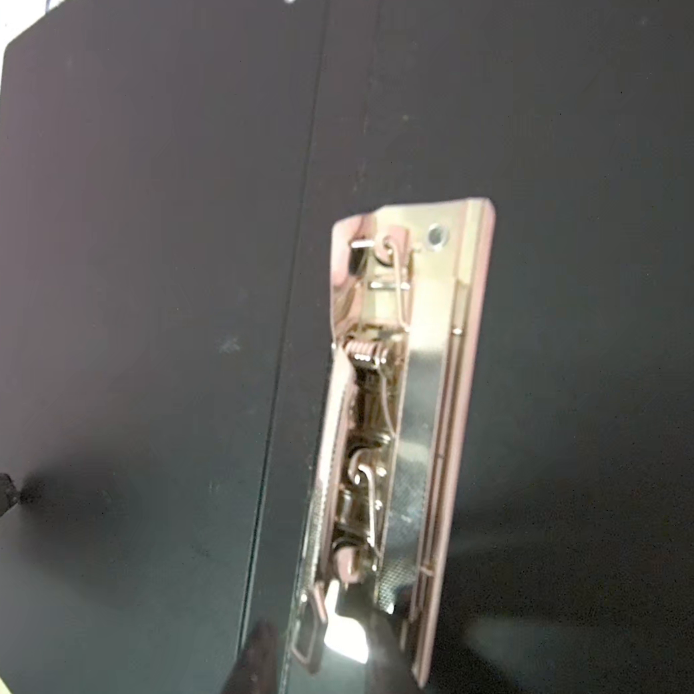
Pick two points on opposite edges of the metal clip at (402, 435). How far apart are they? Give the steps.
Physical size: about 3.1 cm
Endpoints: (323, 427), (461, 442)
Apparent size = sqrt((461 - 323)^2 + (442 - 427)^2) = 139 px
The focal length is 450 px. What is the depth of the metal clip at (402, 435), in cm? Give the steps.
Depth = focal length * physical size / apparent size = 450 * 3.1 / 139 = 10.0 cm
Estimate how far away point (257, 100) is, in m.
0.13
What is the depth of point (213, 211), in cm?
14.1
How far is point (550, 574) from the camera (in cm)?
8.3
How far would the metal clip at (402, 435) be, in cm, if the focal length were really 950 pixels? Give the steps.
Depth = focal length * physical size / apparent size = 950 * 3.1 / 139 = 21.2 cm
